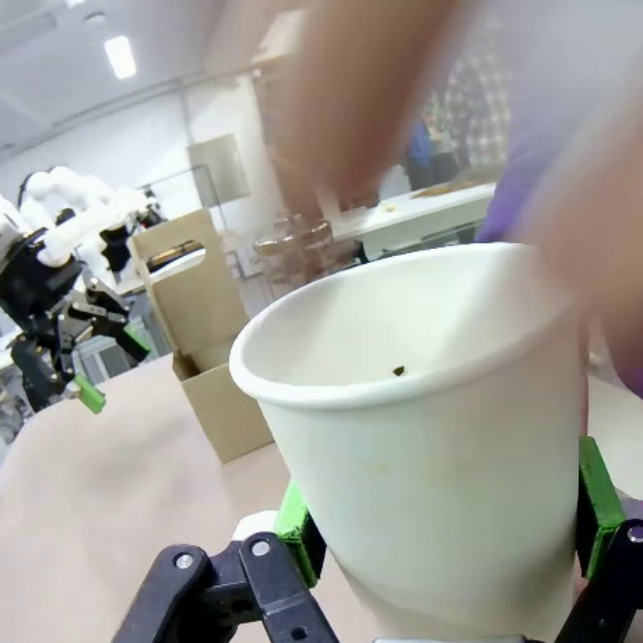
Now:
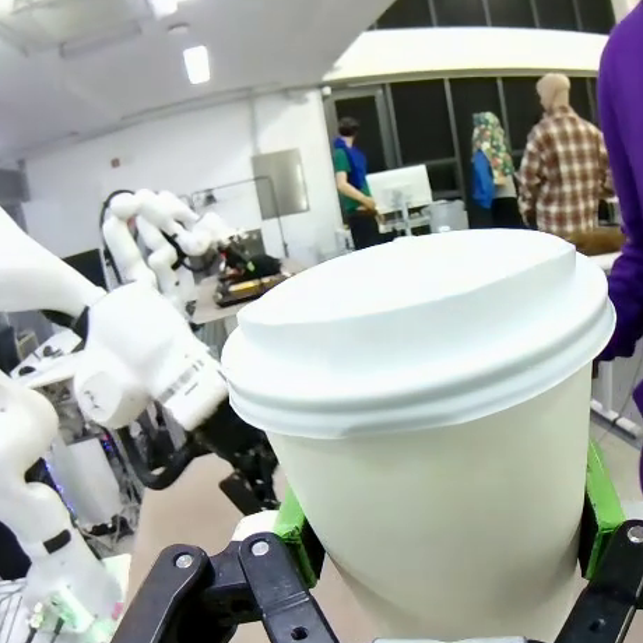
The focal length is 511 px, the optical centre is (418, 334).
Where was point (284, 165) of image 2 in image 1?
[220, 152]
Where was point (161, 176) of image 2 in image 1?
[98, 178]
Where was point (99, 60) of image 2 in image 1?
[21, 62]
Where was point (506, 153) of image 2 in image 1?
[440, 109]
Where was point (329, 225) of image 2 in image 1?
[270, 207]
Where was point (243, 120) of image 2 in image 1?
[175, 112]
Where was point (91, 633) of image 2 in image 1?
out of view
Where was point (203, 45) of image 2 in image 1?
[123, 34]
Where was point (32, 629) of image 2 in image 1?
out of view
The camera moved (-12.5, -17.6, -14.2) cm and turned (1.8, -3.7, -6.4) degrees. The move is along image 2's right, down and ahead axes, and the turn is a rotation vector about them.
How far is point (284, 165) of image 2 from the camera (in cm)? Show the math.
Same point in image 1: (220, 152)
Lens distortion: too large to triangulate
Depth by eye ≈ 590.3 cm
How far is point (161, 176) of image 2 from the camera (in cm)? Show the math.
Same point in image 1: (98, 178)
Lens distortion: too large to triangulate
Depth by eye ≈ 544.2 cm
